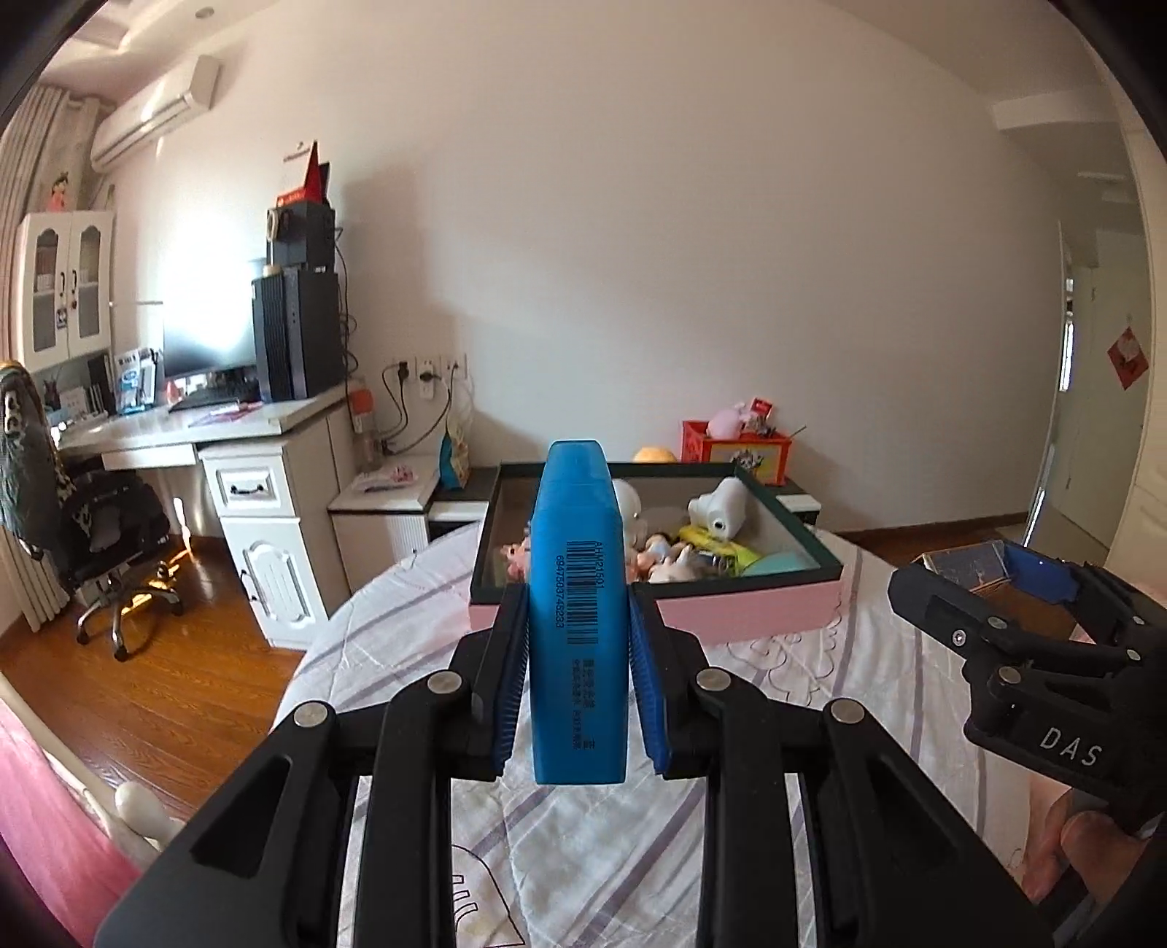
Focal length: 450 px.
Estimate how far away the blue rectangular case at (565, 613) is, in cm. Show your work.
Real size ≈ 2.5 cm
Endpoints: (527, 615), (629, 611)
Size in the image = √((629 - 527)² + (615 - 611)²) = 102 px
Distance = focal length · real size / size in the image = 450 · 2.5 / 102 = 11.0 cm
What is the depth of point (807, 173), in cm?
123.5
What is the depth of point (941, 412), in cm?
160.5
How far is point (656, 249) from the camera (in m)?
1.327
